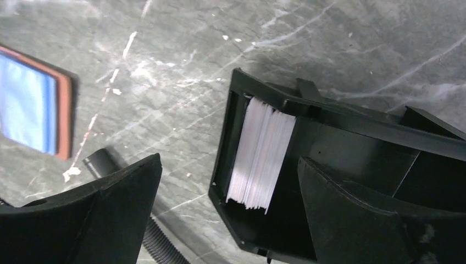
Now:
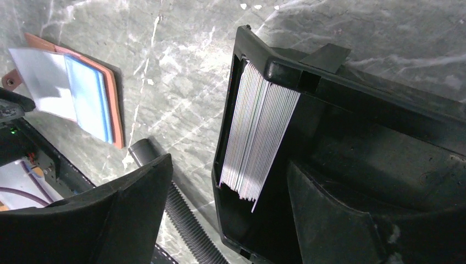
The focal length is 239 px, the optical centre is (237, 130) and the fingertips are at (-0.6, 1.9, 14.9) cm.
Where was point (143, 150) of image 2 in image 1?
[100, 161]
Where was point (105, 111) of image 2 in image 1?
[51, 119]
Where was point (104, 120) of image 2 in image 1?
[48, 129]
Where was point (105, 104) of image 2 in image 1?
[53, 112]
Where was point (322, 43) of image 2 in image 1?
[287, 75]
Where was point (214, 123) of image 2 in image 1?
[185, 133]
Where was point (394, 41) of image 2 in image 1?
[334, 79]
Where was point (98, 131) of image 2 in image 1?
[36, 141]
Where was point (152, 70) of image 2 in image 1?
[121, 80]
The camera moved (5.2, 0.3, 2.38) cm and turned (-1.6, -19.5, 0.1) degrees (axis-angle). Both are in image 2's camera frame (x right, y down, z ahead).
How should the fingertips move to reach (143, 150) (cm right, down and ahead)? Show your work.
In image 1: (100, 161)
Lens distortion: small
With the camera's turn undone = (100, 161) rotated by (1.6, 19.5, -0.1) degrees = (194, 151)
Shift in x = 194 - 143 = 51 px
Pixels from centre = 194 - 237 = -43 px
Depth = (focal length * move right - pixels from centre * move ahead) / shift = (239 * 5.2 - (-43) * 2.38) / 51 = (1242.8 - (-102.34)) / 51 = 1345.14 / 51 = 26.4 cm
Right of the camera = (x - centre x) * depth / focal length = (143 - 237) * 26.4 / 239 = -10.4 cm
Down from the camera = (y - centre y) * depth / focal length = (150 - 130) * 26.4 / 239 = 2.2 cm
From the fingertips = (right, down, depth) - fingertips = (-10.4, 2.2, 26.4) - (-0.6, 1.9, 14.9) = (-9.8, 0.3, 11.5) cm
Is that point where the fingertips would close? no
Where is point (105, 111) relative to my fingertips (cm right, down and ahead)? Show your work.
In image 1: (51, 119)
Lens distortion: small
With the camera's turn undone = (51, 119) rotated by (1.6, 19.5, -0.1) degrees = (157, 115)
Shift in x = 157 - 105 = 52 px
Pixels from centre = 157 - 237 = -80 px
Depth = (focal length * move right - pixels from centre * move ahead) / shift = (239 * 5.2 - (-80) * 2.38) / 52 = (1242.8 - (-190.4)) / 52 = 1433.2 / 52 = 27.6 cm
Right of the camera ≈ -15.4 cm
Down from the camera ≈ -2.3 cm
From the fingertips = (right, down, depth) - fingertips = (-15.4, -2.3, 27.6) - (-0.6, 1.9, 14.9) = (-14.8, -4.2, 12.7) cm
Is that point where the fingertips would close? no
